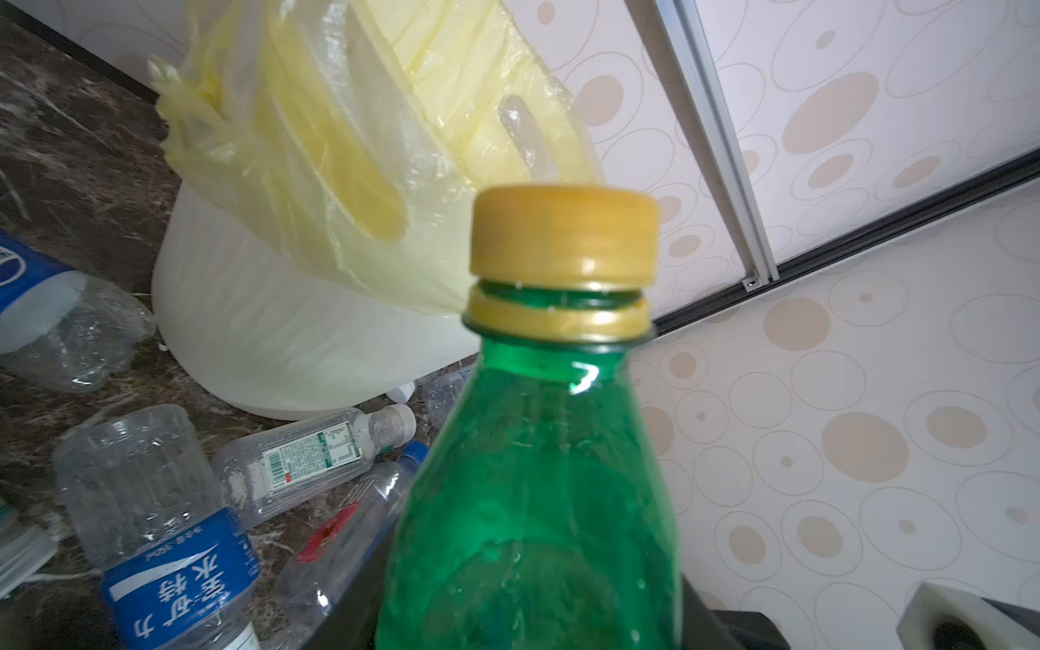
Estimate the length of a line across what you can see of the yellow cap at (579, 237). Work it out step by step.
Real span ≈ 3.3 cm
Opposite edges: (472, 233), (657, 241)
Span in the image = √((657 - 472)² + (241 - 233)²) = 185 px
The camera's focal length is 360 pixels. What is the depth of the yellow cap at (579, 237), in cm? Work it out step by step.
Depth = focal length · real span / span in the image = 360 · 3.3 / 185 = 6.4 cm
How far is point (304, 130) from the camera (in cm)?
13.9
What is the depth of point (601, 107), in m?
0.445
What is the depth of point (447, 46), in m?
0.308
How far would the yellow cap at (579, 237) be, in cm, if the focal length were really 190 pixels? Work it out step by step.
Depth = focal length · real span / span in the image = 190 · 3.3 / 185 = 3.4 cm
